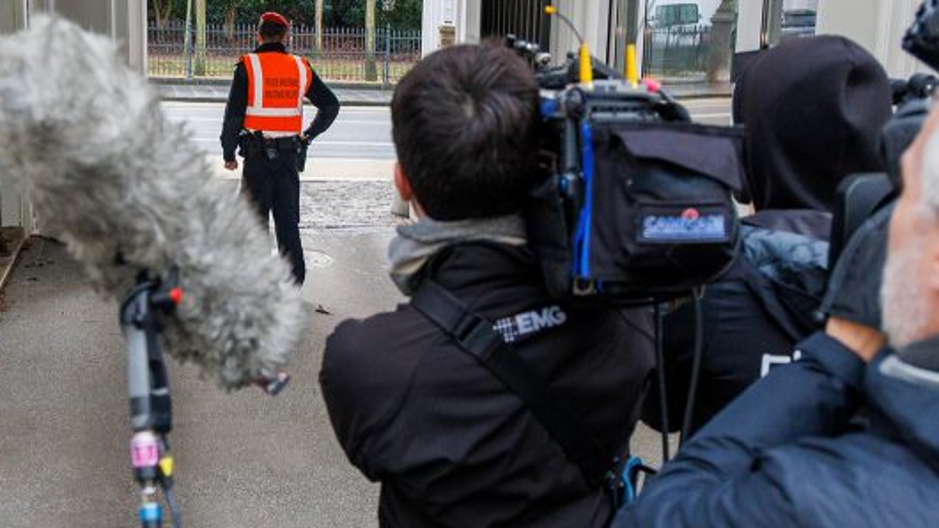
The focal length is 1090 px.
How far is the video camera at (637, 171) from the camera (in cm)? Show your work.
Edges: (583, 45), (583, 304)
True size ≈ 32.0 cm
Size in pixels = 304 - 45 = 259 px
Distance = focal length × true size / size in pixels = 1090 × 32.0 / 259 = 134.7 cm
